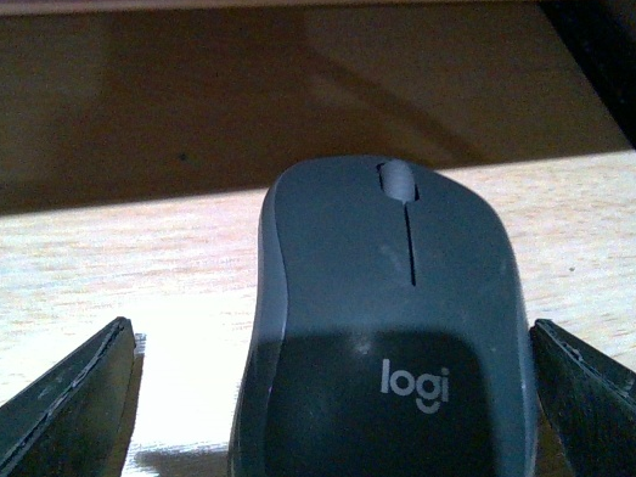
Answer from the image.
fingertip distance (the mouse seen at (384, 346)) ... 16 mm.
